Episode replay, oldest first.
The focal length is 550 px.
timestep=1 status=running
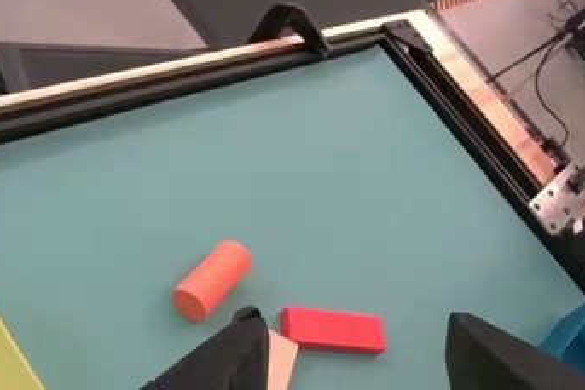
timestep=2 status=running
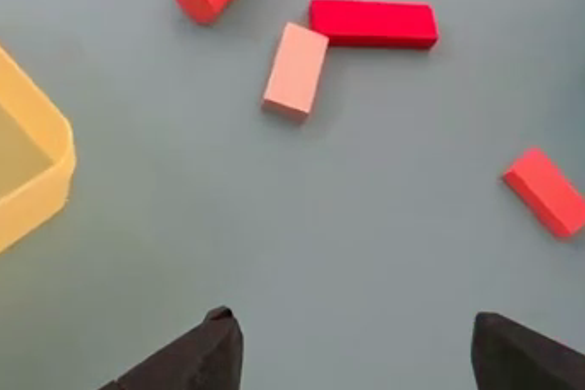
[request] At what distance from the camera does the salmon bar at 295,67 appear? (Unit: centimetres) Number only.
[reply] 34.9
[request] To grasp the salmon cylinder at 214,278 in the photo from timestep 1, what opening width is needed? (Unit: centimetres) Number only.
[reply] 3.2
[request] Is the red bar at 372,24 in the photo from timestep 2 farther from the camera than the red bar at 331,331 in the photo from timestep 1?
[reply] Nope.
